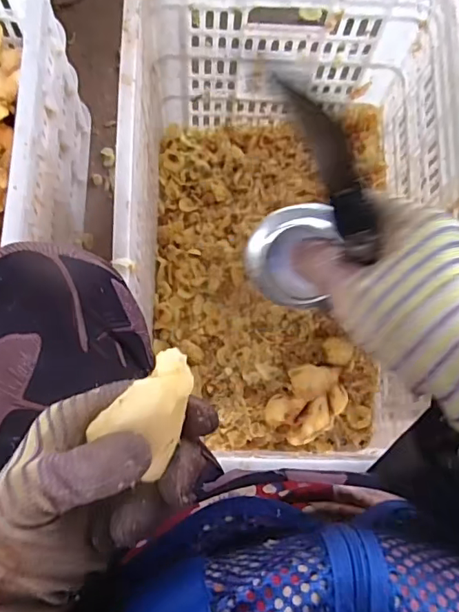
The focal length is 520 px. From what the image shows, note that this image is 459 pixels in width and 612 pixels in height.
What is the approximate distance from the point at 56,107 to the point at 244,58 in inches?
9.52

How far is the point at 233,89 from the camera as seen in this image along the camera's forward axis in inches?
29.22

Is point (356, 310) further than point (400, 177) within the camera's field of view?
No

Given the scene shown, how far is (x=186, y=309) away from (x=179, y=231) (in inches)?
4.61

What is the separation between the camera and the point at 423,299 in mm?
255

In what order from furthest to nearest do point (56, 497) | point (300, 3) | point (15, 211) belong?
point (300, 3) > point (15, 211) > point (56, 497)

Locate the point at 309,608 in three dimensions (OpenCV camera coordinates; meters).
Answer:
(0.037, 0.139, 0.224)

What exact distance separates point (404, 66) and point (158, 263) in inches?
15.86

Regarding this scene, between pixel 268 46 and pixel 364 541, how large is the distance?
60.2 cm

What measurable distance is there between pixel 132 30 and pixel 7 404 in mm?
417

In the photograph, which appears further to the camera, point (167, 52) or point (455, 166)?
point (167, 52)

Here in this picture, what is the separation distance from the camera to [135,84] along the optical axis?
0.555 m

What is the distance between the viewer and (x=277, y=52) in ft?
2.229

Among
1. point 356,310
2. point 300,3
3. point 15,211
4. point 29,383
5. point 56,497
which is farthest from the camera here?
point 300,3

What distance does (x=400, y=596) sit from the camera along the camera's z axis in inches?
9.02

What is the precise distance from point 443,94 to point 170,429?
0.513 m

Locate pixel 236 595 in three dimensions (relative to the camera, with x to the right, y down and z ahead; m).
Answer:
(0.003, 0.137, 0.231)

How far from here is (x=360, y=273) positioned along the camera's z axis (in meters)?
0.265

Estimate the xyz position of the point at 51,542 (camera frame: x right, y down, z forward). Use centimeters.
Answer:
(-8.1, 10.7, 22.2)

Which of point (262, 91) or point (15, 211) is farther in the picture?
point (262, 91)

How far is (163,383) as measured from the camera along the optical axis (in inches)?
9.25

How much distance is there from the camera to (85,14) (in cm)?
91.3

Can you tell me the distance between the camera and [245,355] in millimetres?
723
